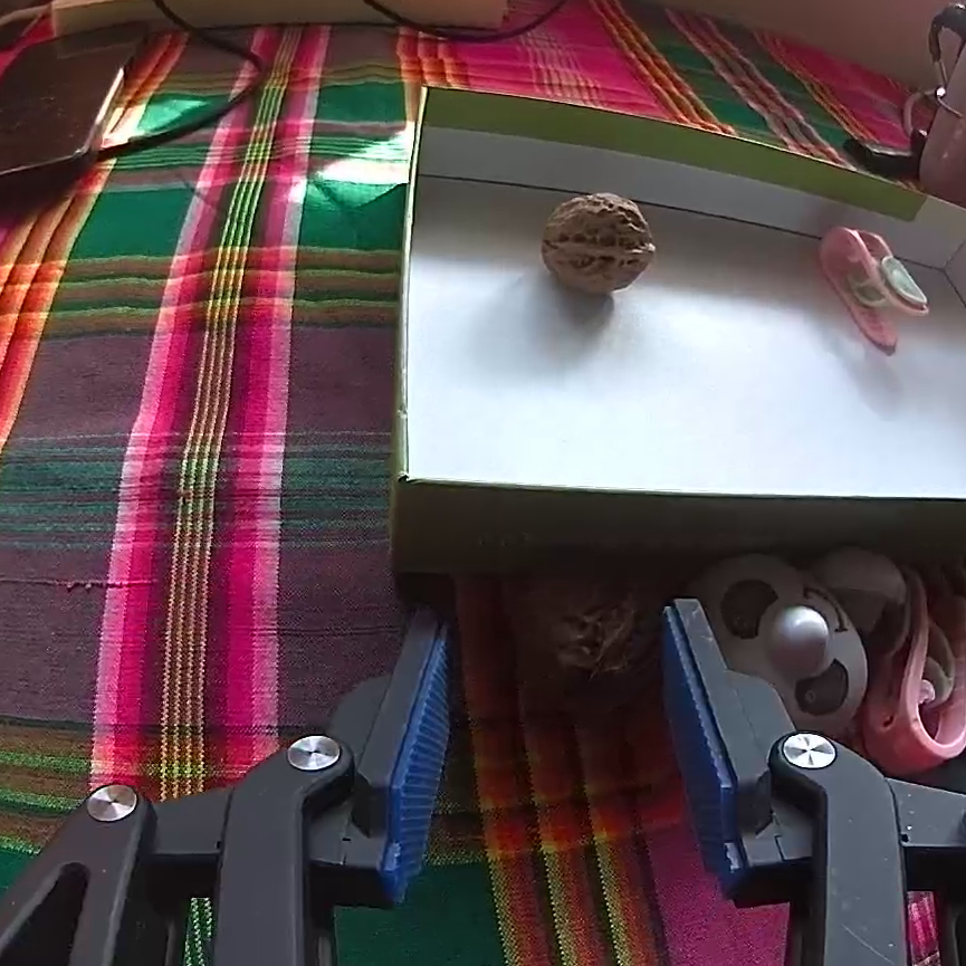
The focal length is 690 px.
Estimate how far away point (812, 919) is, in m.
0.05
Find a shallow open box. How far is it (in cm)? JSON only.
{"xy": [781, 508], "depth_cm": 13.1}
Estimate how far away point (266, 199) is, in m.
0.20
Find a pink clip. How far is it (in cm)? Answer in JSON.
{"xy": [870, 285], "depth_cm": 22.6}
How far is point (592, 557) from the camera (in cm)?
13.9
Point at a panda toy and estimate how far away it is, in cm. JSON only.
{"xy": [792, 648], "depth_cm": 12.3}
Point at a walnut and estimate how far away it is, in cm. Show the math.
Position in the image: (599, 242)
Endpoints: (549, 269), (644, 218)
Size in pixels = sqrt((644 - 549)**2 + (269 - 218)**2) = 108 px
Actual size ~ 3.1 cm
Depth = focal length * actual size / size in pixels = 690 * 3.1 / 108 = 19.8 cm
